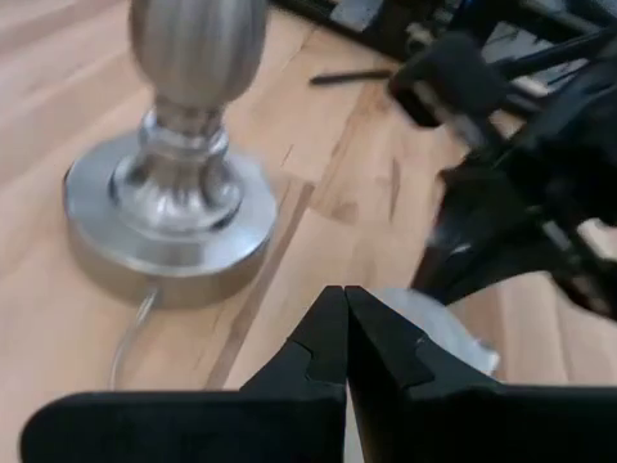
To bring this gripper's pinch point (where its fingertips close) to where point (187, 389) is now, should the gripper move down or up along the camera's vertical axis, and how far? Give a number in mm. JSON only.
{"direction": "down", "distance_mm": 66}

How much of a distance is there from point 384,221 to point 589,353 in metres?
0.19

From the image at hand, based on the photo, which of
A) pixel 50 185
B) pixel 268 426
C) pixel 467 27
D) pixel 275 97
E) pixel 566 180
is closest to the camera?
pixel 268 426

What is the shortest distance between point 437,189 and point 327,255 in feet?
0.57

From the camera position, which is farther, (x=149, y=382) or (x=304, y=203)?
(x=304, y=203)

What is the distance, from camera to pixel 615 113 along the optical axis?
17.8cm

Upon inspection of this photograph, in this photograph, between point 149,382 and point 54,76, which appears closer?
point 149,382

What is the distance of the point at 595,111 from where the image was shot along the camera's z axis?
18.5 cm

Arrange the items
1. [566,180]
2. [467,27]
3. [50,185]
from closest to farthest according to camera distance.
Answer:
[566,180]
[50,185]
[467,27]

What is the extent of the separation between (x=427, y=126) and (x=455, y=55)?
0.131ft

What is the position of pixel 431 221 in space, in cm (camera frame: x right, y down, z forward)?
(11.5, -0.9, 39.2)

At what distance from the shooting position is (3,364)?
0.659 feet

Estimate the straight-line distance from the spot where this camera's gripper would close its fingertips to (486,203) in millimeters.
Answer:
115

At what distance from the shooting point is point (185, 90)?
0.632 feet

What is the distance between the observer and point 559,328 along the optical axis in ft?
1.12

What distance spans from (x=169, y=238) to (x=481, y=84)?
178 mm

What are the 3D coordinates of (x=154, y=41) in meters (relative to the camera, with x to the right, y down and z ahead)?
(-0.066, -0.081, 0.178)

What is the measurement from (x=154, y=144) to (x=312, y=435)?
20.9cm

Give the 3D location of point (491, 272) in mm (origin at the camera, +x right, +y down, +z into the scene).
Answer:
(90, 20, 204)

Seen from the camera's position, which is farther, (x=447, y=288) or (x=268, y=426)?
(x=447, y=288)

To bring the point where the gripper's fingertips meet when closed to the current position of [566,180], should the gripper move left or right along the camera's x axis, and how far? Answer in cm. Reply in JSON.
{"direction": "right", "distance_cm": 10.7}

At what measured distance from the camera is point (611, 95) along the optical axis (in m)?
0.18

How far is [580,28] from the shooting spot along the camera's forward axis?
900mm

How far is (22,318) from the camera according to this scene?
21.9 centimetres

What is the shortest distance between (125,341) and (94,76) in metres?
0.28

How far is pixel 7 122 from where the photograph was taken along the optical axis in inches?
12.42

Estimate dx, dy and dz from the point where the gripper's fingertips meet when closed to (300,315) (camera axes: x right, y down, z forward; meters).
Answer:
(-0.015, 0.035, 0.165)
